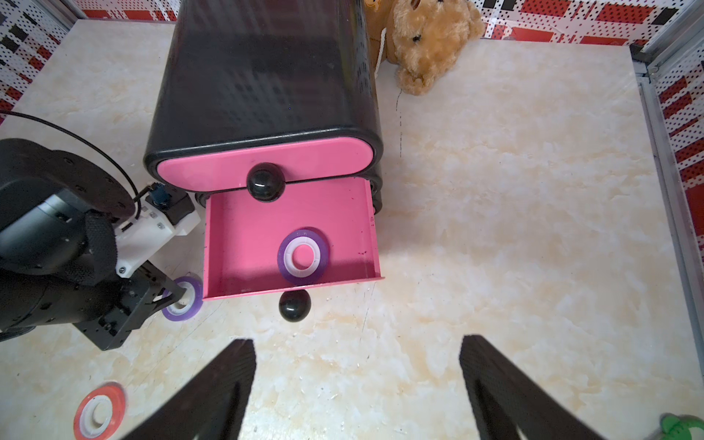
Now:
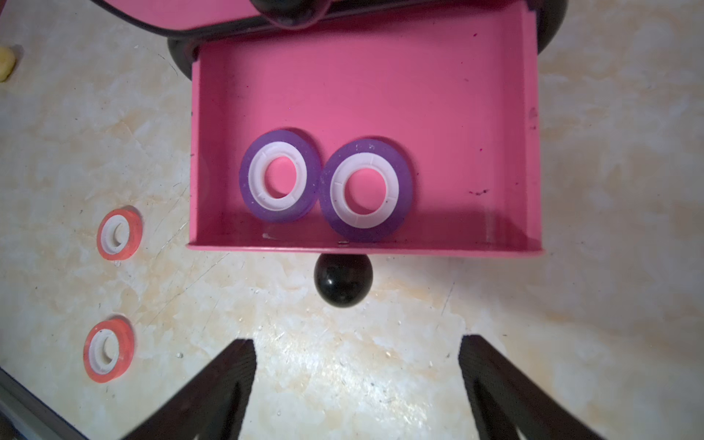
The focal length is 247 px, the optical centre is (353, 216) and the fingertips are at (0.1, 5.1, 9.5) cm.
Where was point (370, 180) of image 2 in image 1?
[305, 251]
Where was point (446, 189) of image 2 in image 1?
[346, 252]
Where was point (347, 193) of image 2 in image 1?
[293, 259]
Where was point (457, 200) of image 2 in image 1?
[352, 257]
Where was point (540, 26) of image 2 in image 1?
[373, 184]
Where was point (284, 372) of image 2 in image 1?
[259, 395]
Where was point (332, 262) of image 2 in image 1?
[288, 297]
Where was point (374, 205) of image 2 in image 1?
[308, 264]
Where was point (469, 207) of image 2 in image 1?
[358, 260]
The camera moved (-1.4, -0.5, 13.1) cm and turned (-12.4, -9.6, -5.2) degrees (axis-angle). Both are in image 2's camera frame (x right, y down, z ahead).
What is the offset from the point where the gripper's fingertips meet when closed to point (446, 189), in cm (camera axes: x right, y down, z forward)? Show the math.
Match in image 1: (346, 252)
Lens distortion: small
With the camera's turn undone = (346, 252) rotated by (12.4, 9.6, 5.2) degrees = (387, 199)
Disparity in x = 387 − 446 = -59 px
Pixels from centre = 387 − 353 = 34 px
Depth = (focal length × move right − pixels from centre × move ahead) ÷ disparity = (247 × (-1.4) − 34 × 13.1) ÷ (-59) = (-345.8 − 445.4) ÷ (-59) = -791.2 ÷ (-59) = 13.4 cm
Right of the camera = (x − centre x) × depth ÷ focal length = (446 − 353) × 13.4 ÷ 247 = 5.0 cm
Down from the camera = (y − centre y) × depth ÷ focal length = (189 − 216) × 13.4 ÷ 247 = -1.5 cm
From the fingertips = (right, down, depth) − fingertips = (5.0, -1.5, 13.4) − (0.1, 5.1, 9.5) = (4.9, -6.6, 3.9) cm
Between the fingers? no
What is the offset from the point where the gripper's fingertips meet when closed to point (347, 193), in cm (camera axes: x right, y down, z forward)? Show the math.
Match in image 1: (293, 259)
Lens distortion: small, but non-square pixels can throw off triangulation
Depth by eye ≈ 14.8 cm
Right of the camera = (x − centre x) × depth ÷ focal length = (347 − 353) × 14.8 ÷ 247 = -0.4 cm
Down from the camera = (y − centre y) × depth ÷ focal length = (193 − 216) × 14.8 ÷ 247 = -1.4 cm
From the fingertips = (right, down, depth) − fingertips = (-0.4, -1.4, 14.8) − (0.1, 5.1, 9.5) = (-0.5, -6.5, 5.3) cm
Between the fingers? no
